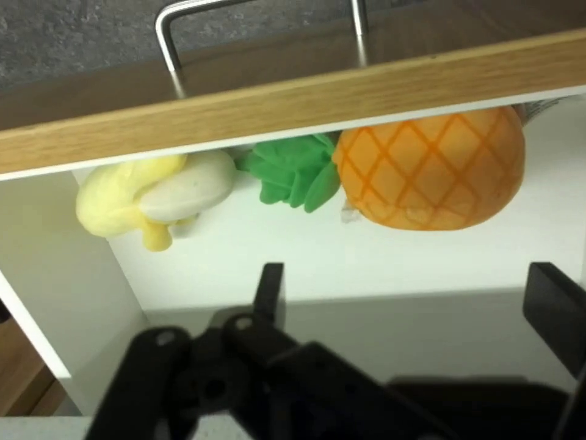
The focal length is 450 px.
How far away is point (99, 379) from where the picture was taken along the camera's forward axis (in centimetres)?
35.9

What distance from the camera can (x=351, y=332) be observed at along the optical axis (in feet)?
1.25

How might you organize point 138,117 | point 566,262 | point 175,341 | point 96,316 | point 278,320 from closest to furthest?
point 175,341
point 278,320
point 138,117
point 566,262
point 96,316

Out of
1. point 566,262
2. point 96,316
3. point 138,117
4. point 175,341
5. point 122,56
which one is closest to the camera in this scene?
point 175,341

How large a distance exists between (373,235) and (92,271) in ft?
0.74

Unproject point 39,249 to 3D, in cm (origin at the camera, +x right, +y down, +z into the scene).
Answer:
(-17.6, 2.1, 32.3)

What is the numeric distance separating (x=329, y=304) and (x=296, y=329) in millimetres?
41

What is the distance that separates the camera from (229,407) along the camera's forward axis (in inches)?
4.64

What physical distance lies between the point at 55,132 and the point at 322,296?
24.3 cm

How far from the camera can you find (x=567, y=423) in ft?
0.23

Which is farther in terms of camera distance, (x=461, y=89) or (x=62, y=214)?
(x=62, y=214)

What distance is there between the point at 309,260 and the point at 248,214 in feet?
0.20

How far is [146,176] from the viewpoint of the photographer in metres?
0.28

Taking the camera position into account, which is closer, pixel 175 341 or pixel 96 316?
pixel 175 341

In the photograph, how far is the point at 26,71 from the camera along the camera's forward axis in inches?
44.28

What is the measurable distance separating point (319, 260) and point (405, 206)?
14.2 centimetres

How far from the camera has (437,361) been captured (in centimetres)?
37.4

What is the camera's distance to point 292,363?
9.3cm

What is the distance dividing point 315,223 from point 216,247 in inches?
3.44

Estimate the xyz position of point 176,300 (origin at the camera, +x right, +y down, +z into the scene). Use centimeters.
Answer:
(-10.4, 7.3, 40.9)

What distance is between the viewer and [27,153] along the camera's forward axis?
0.20m

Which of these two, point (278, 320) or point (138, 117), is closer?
point (278, 320)

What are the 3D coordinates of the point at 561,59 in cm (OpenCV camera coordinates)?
(8.7, -5.2, 14.0)
